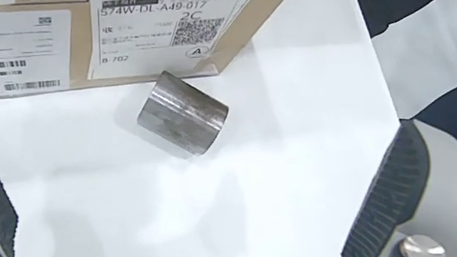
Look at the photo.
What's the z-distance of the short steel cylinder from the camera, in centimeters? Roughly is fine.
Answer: ~25 centimetres.
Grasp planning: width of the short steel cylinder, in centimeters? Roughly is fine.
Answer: ~5 centimetres.
